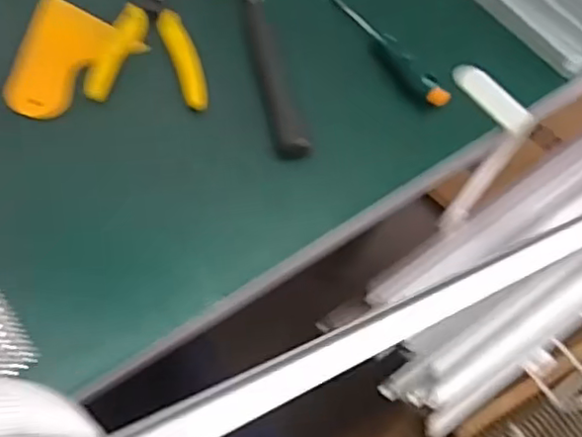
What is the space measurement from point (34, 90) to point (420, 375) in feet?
1.272

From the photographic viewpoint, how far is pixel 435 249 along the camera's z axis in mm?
594

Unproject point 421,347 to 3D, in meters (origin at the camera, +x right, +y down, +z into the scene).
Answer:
(0.112, 0.111, 0.574)

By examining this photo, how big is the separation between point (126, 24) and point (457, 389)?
407 mm

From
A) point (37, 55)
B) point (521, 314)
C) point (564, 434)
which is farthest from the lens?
point (564, 434)

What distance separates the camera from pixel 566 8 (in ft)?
1.642

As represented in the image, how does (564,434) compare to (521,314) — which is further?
(564,434)

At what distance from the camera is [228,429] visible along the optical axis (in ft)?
0.709

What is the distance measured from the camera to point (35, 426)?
0.175 metres

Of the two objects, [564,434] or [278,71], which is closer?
[278,71]

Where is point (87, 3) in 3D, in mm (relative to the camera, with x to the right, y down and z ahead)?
(-156, -164, 474)

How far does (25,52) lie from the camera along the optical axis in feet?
1.451

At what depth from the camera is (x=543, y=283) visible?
594 millimetres

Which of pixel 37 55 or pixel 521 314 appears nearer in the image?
pixel 37 55

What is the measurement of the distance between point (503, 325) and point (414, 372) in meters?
0.092

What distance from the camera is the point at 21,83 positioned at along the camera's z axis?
43.1cm

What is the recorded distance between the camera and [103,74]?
1.449 ft

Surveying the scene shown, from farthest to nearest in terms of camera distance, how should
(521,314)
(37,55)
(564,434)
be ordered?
(564,434) → (521,314) → (37,55)

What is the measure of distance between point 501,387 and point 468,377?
0.149ft

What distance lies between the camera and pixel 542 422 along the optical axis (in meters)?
0.673

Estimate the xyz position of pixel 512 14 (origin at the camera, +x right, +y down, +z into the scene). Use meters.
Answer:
(0.179, -0.166, 0.534)

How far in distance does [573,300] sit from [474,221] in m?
0.120

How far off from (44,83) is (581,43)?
39.9 centimetres
